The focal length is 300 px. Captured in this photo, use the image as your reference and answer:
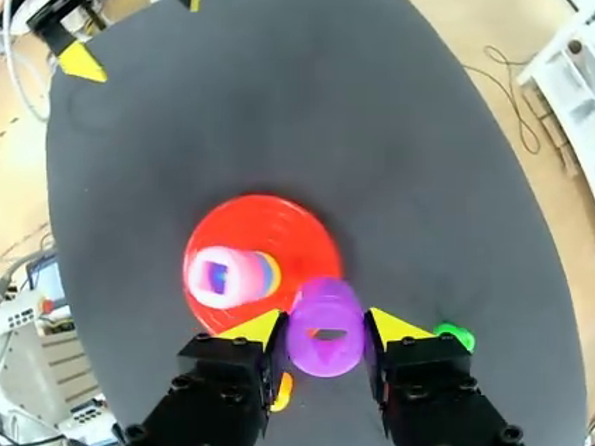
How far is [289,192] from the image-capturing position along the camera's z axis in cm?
33.8

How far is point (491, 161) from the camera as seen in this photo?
33.4 centimetres

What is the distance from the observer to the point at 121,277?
33.0 centimetres

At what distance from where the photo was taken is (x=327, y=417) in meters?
0.297

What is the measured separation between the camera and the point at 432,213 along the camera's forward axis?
328 mm

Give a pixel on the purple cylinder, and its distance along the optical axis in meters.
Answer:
(325, 325), 0.091 meters

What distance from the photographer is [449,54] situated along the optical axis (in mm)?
361

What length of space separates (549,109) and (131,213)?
1.761 m

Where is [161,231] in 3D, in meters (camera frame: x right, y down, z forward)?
(-0.167, 0.012, 0.337)

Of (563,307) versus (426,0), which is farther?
(426,0)

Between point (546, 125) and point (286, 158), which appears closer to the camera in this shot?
point (286, 158)

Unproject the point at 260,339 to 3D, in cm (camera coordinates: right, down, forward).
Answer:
(-1.3, 3.9, 9.4)

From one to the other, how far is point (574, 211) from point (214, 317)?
1644 mm

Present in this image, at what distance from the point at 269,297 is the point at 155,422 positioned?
0.244 m

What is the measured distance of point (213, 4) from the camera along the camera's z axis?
389 millimetres

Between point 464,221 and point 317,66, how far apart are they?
281 millimetres

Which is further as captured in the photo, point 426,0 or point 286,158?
point 426,0

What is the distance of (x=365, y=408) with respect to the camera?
0.297m
